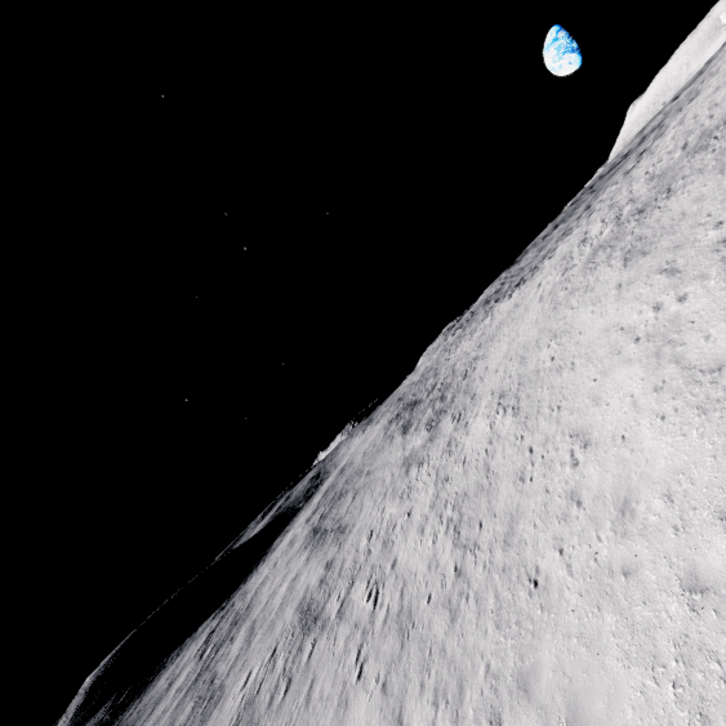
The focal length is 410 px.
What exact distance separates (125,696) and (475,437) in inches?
2821

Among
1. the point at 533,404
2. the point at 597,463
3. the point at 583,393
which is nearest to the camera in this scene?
the point at 597,463

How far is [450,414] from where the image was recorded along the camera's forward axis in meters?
27.9

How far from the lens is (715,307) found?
9216 mm

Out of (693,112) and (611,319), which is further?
(693,112)

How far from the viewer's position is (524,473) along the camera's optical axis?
13.2m

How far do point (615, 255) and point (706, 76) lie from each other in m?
17.1

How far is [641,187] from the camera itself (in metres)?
20.8

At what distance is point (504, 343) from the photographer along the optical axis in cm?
2749

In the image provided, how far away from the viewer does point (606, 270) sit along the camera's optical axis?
17529mm

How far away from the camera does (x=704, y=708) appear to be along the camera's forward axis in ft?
17.0

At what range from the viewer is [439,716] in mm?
9921

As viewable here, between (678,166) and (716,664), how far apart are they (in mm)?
18098

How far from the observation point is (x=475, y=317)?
6660cm

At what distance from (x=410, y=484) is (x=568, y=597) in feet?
55.4

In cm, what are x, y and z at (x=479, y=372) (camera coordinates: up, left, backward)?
(-69, -808, -2897)

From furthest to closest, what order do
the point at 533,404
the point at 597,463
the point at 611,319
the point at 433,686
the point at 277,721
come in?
the point at 277,721 > the point at 533,404 > the point at 611,319 > the point at 433,686 > the point at 597,463

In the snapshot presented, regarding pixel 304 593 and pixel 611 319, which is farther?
pixel 304 593

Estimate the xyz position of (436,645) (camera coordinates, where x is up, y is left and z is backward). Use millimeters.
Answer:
(-8318, -2160, -11905)

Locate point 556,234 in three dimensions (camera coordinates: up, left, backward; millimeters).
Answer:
(17967, -27124, -59347)

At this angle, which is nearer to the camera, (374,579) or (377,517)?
(374,579)

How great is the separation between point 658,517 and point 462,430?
15.5 meters

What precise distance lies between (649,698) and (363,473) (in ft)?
125
